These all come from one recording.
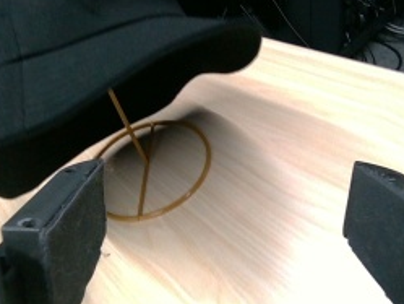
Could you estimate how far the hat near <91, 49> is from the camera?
21.8 centimetres or so.
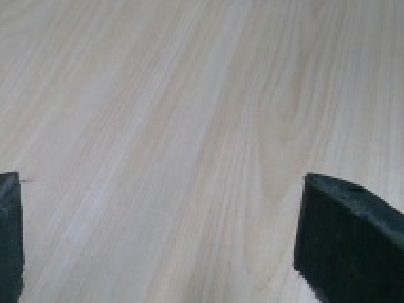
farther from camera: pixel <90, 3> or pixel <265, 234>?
My answer is pixel <90, 3>.
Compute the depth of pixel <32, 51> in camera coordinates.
Looks like 26.8 centimetres.
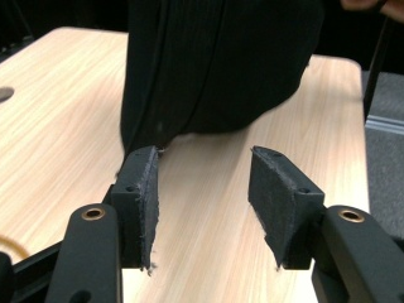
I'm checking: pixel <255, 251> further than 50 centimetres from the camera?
no
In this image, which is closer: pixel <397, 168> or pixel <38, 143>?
It's pixel <38, 143>.
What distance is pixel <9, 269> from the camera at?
Estimated at 5.2 centimetres.
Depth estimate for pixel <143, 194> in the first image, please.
Close to 40.2 centimetres.
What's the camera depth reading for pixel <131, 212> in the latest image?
Pixel <131, 212> in the latest image sits about 7.3 centimetres away.
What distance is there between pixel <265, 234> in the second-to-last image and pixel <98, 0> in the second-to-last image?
I get 20.3 centimetres.
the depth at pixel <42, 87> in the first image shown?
Depth: 20.4 centimetres.
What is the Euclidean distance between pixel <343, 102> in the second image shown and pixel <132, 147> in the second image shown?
It comes to 11.2 centimetres.
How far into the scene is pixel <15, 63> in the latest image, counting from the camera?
Estimated at 48.0 centimetres.
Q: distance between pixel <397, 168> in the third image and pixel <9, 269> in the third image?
The distance is about 137.4 centimetres.
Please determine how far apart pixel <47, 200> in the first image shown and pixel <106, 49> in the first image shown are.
I'd say 16.2 centimetres.
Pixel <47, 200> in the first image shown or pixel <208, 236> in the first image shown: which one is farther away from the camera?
That's pixel <208, 236> in the first image shown.
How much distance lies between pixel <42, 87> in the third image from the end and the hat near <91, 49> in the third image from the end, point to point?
It comes to 3.8 centimetres.
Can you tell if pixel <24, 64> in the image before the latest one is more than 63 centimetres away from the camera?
no
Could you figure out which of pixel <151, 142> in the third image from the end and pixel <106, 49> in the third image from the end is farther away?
Pixel <151, 142> in the third image from the end is the farther one.
